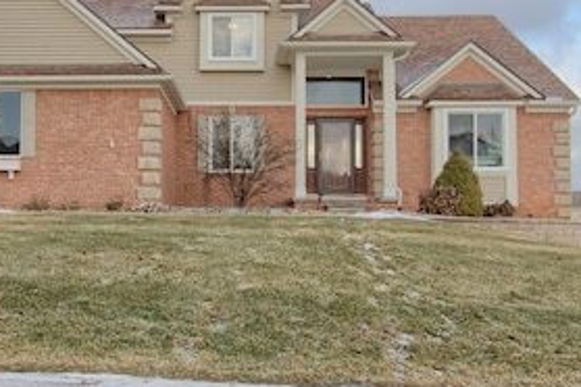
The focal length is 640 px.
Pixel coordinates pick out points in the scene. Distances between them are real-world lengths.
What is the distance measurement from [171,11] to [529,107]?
11.4 meters

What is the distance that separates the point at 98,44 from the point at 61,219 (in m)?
6.03

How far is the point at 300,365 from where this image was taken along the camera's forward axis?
17.7 feet

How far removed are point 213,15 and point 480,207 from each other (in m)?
9.55

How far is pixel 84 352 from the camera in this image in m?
5.32

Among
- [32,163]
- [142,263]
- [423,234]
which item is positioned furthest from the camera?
[32,163]

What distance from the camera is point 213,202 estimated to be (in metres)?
18.9

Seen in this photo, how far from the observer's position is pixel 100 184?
15421mm

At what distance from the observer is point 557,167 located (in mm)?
21051

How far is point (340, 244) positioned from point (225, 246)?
188cm

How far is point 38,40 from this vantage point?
15.8 m

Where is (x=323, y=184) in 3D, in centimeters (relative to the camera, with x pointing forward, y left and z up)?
(2037, -94, 29)

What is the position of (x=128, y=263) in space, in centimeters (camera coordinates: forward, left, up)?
(826, 218, -93)

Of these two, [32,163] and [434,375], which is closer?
[434,375]

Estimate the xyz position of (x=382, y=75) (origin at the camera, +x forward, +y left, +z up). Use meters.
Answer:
(19.42, -2.58, 3.45)

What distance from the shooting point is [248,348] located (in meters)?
5.74

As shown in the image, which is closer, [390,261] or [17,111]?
[390,261]

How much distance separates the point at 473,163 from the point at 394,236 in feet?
32.7

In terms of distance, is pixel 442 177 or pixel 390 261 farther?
pixel 442 177

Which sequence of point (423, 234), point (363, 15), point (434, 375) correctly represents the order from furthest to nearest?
point (363, 15) > point (423, 234) > point (434, 375)

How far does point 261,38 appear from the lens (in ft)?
64.2

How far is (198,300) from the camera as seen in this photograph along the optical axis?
6.92m

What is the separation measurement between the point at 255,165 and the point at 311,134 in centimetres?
289
